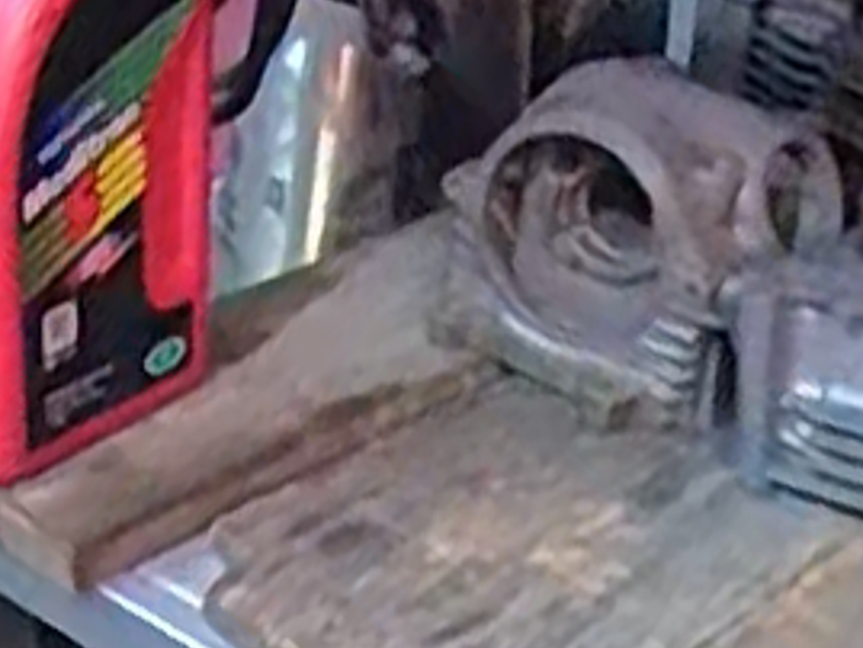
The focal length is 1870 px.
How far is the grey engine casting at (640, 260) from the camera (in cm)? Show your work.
Endpoints: (444, 196), (841, 196)
Real size ~ 14.4 cm
Size in pixels = 841 - 444 = 397 px
Distance = focal length * real size / size in pixels = 1870 * 14.4 / 397 = 67.8 cm
